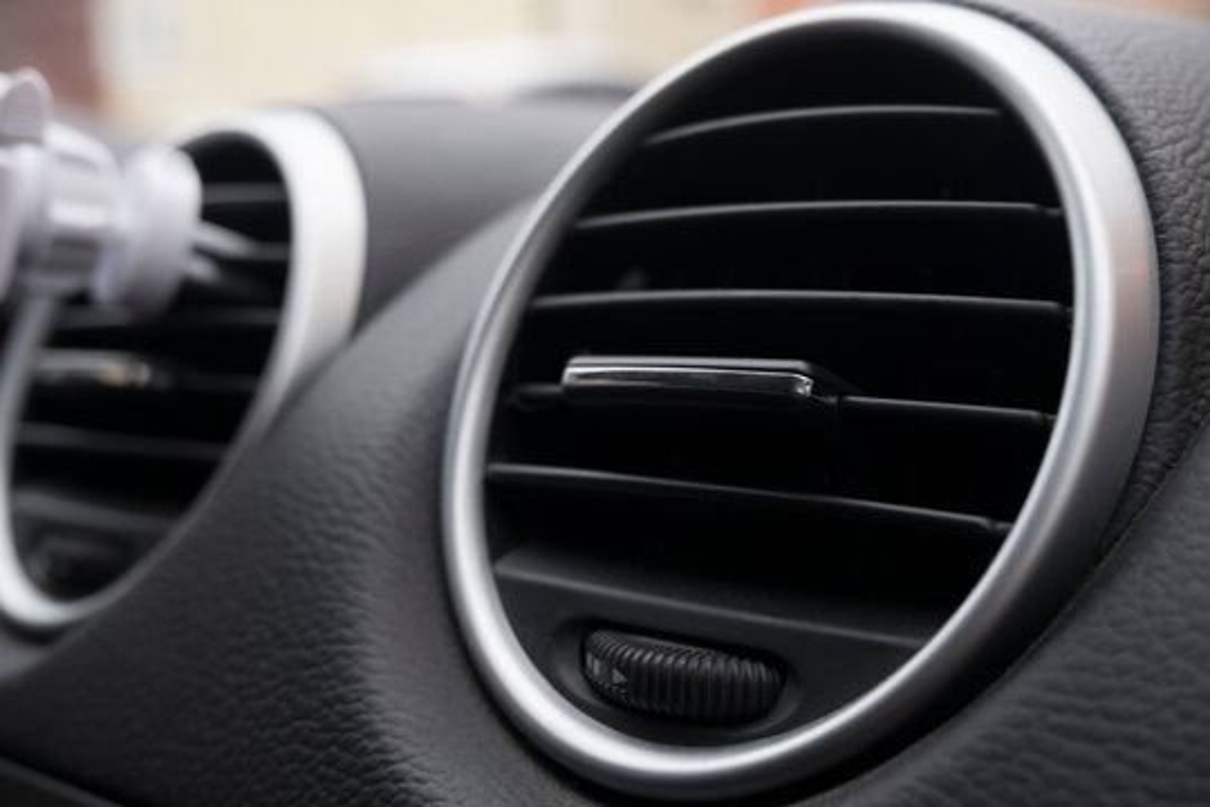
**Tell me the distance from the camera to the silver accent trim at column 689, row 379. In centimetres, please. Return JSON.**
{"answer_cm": 23.7}

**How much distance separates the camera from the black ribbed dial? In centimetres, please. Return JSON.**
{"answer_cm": 23.3}

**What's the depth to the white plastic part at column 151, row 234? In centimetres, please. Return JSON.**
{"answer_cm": 31.4}

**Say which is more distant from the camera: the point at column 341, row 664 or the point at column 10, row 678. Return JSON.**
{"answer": "point at column 10, row 678"}

